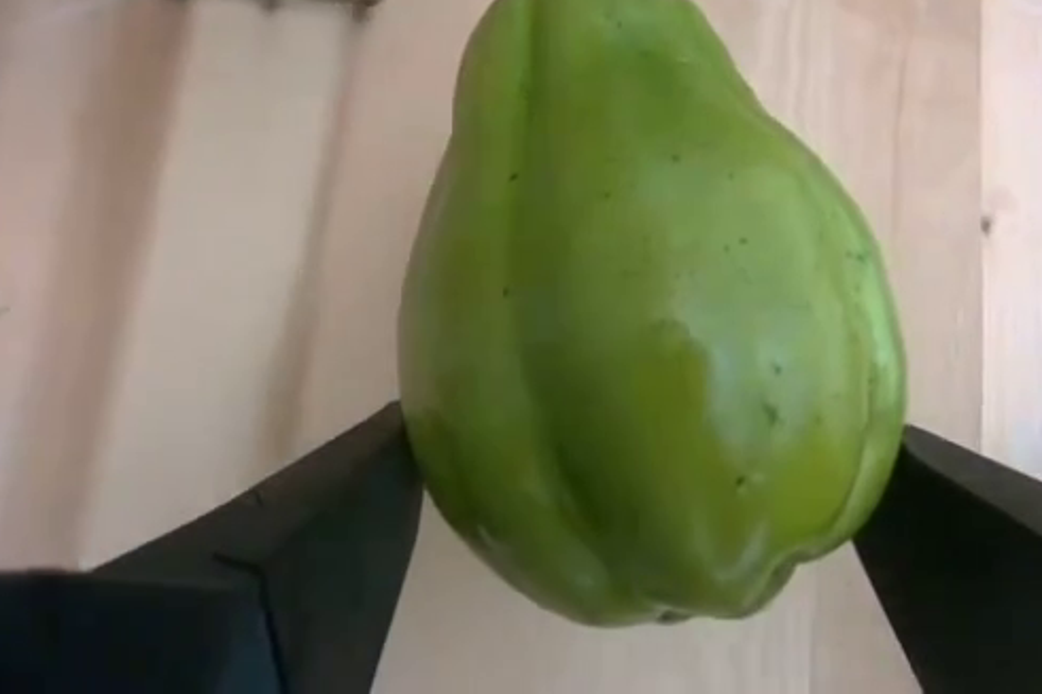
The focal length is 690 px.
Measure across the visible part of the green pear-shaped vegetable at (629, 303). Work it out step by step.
Real size ≈ 6.6 cm
Opposite edges: (423, 470), (813, 155)
Size in pixels = √((813 − 423)² + (470 − 155)²) = 501 px
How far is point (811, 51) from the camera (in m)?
0.208
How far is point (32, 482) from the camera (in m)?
0.170
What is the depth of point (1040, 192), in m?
0.207
